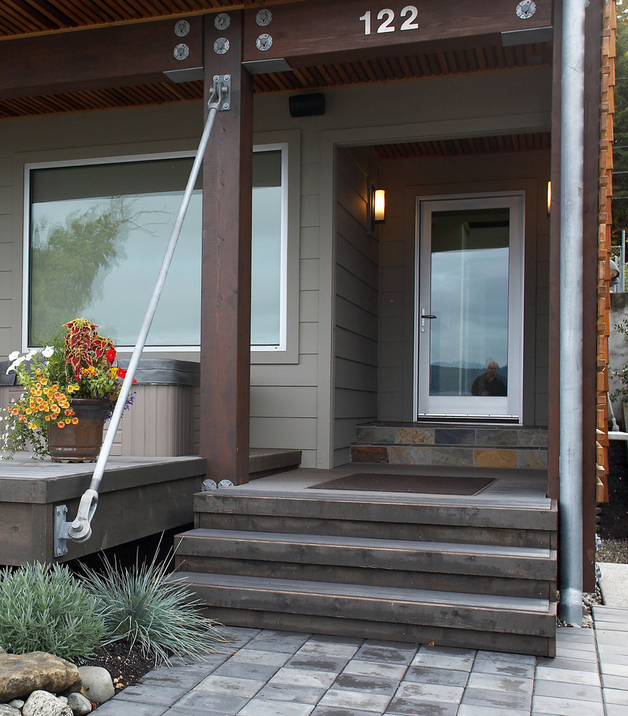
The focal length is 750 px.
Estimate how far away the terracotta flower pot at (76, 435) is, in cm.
323.2
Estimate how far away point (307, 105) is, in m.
4.812
